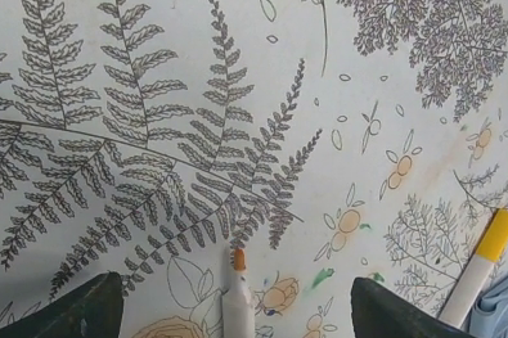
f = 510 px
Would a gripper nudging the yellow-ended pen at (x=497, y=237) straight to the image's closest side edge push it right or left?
Right

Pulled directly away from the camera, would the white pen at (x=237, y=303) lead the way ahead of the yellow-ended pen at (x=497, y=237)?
No

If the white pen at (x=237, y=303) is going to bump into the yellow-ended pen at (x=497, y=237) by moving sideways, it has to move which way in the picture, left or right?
Right

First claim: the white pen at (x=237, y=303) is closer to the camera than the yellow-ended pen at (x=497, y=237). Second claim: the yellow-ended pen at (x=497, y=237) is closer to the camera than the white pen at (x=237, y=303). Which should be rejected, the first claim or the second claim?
The second claim

